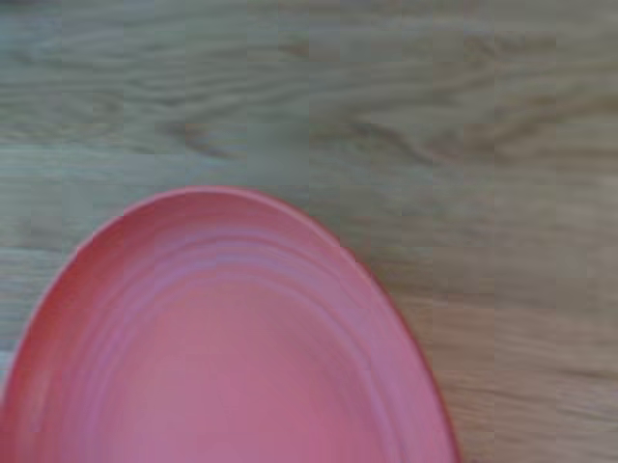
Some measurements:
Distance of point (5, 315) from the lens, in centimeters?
About 23.7 centimeters.
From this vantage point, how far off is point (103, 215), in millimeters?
About 231 millimeters.
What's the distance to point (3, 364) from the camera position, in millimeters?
About 234 millimeters.
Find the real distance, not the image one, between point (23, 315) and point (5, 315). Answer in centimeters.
About 0.9 centimeters.
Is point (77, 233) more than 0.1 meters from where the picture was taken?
Yes.
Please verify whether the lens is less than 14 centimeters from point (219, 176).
No.
